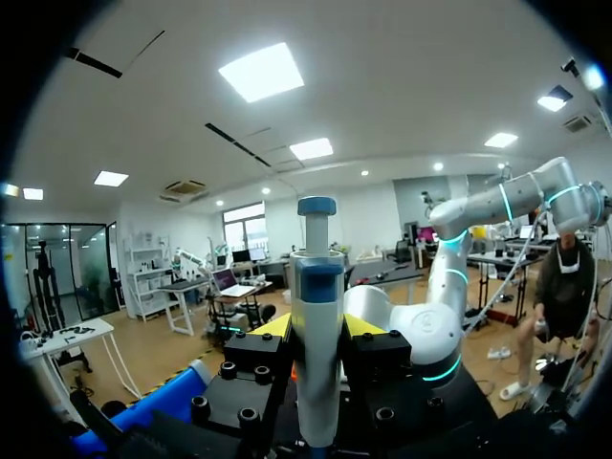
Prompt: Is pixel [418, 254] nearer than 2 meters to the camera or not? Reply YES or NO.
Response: NO

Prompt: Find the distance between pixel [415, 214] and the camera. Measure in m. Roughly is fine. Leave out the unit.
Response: 5.0

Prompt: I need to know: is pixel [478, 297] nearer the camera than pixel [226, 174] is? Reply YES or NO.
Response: YES

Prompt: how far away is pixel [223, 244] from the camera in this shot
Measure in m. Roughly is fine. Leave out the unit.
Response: 3.4

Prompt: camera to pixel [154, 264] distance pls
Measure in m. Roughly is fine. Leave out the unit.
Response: 3.5

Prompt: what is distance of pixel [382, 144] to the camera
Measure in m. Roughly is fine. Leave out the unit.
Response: 3.1

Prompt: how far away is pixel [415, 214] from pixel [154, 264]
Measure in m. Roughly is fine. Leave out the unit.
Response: 6.6

